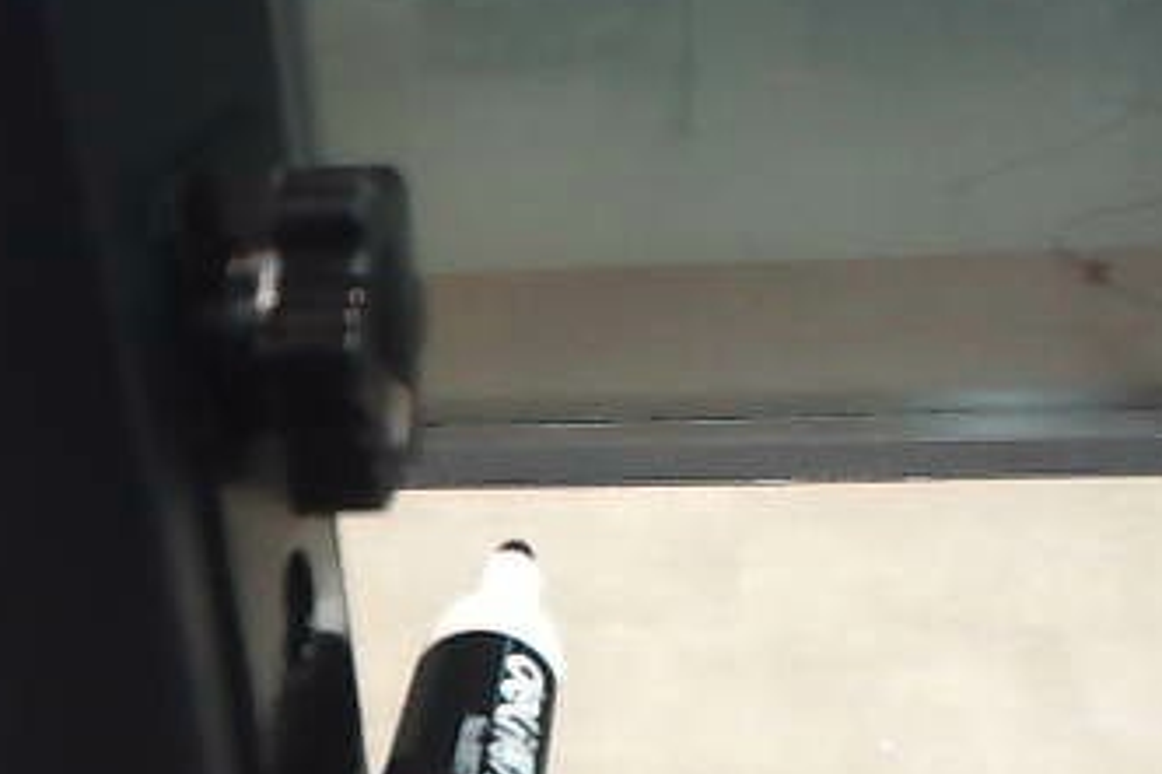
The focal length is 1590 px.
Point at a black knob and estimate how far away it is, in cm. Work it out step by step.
Location: (320, 288)
Endpoints: (322, 169), (322, 513)
Span in the image = 513 − 169 = 344 px
Actual span ≈ 2.2 cm
Distance = focal length × actual span / span in the image = 1590 × 2.2 / 344 = 10.2 cm
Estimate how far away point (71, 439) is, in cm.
8.7
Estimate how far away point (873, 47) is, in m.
1.66
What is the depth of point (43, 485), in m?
0.09
